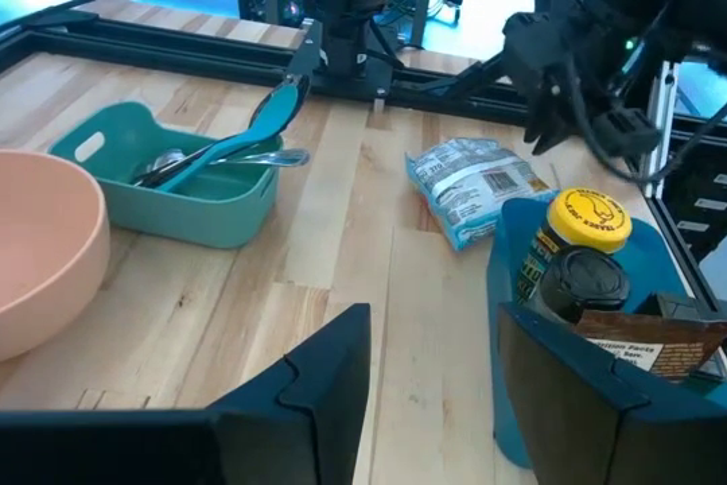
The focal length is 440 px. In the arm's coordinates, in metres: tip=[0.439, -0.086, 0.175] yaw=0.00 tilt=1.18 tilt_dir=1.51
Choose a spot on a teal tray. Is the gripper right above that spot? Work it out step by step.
Teal tray: at (648, 249)
Spot straight below the gripper: below the picture
Error right in the picture: about 0.195 m
Error up in the picture: about 0.175 m
Picture right, in the arm's axes = (cos(yaw), sin(yaw)) = (cos(0.00), sin(0.00)) = (1.000, 0.000)
Picture up, in the arm's axes = (-sin(yaw), cos(yaw)) = (0.000, 1.000)
Move = error right * picture right + error up * picture up = 0.195 * (1.000, 0.000) + 0.175 * (0.000, 1.000) = (0.195, 0.175) m
Goal = tip + move = (0.439, -0.086) + (0.195, 0.175) = (0.634, 0.089) m
Length of the move = sqrt(0.195^2 + 0.175^2) = 0.262 m
Lined up (within 0.02 m)? 0.262 >= 0.02, so no
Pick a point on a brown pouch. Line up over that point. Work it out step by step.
Brown pouch: at (654, 342)
Spot straight below the gripper: below the picture
Error right in the picture: about 0.125 m
Error up in the picture: about 0.057 m
Picture right, in the arm's axes = (cos(yaw), sin(yaw)) = (cos(0.00), sin(0.00)) = (1.000, 0.000)
Picture up, in the arm's axes = (-sin(yaw), cos(yaw)) = (0.000, 1.000)
Move = error right * picture right + error up * picture up = 0.125 * (1.000, 0.000) + 0.057 * (0.000, 1.000) = (0.125, 0.057) m
Goal = tip + move = (0.439, -0.086) + (0.125, 0.057) = (0.564, -0.029) m
Length of the move = sqrt(0.125^2 + 0.057^2) = 0.137 m
Lined up to begin with (within 0.02 m)? 0.137 >= 0.02, so no
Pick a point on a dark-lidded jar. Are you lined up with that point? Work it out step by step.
Dark-lidded jar: at (580, 282)
Spot straight below the gripper: below the picture
Error right in the picture: about 0.096 m
Error up in the picture: about 0.092 m
Picture right, in the arm's axes = (cos(yaw), sin(yaw)) = (cos(0.00), sin(0.00)) = (1.000, 0.000)
Picture up, in the arm's axes = (-sin(yaw), cos(yaw)) = (0.000, 1.000)
Move = error right * picture right + error up * picture up = 0.096 * (1.000, 0.000) + 0.092 * (0.000, 1.000) = (0.096, 0.092) m
Goal = tip + move = (0.439, -0.086) + (0.096, 0.092) = (0.535, 0.006) m
Length of the move = sqrt(0.096^2 + 0.092^2) = 0.133 m
Lined up (within 0.02 m)? 0.133 >= 0.02, so no
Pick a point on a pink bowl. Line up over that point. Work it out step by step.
Pink bowl: at (23, 249)
Spot straight below the gripper: below the picture
Error right in the picture: about -0.256 m
Error up in the picture: about 0.152 m
Picture right, in the arm's axes = (cos(yaw), sin(yaw)) = (cos(0.00), sin(0.00)) = (1.000, 0.000)
Picture up, in the arm's axes = (-sin(yaw), cos(yaw)) = (0.000, 1.000)
Move = error right * picture right + error up * picture up = -0.256 * (1.000, 0.000) + 0.152 * (0.000, 1.000) = (-0.256, 0.152) m
Goal = tip + move = (0.439, -0.086) + (-0.256, 0.152) = (0.183, 0.066) m
Length of the move = sqrt((-0.256)^2 + 0.152^2) = 0.298 m
Lined up to begin with (within 0.02 m)? 0.298 >= 0.02, so no
